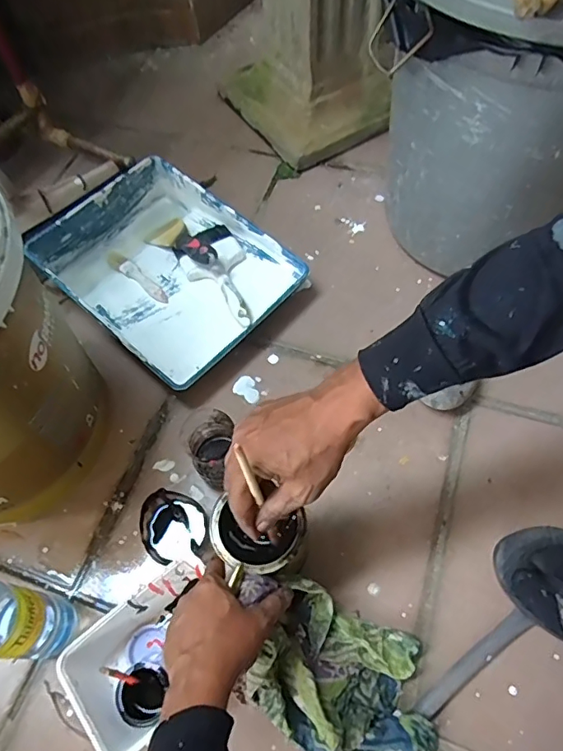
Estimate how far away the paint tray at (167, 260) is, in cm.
81.0
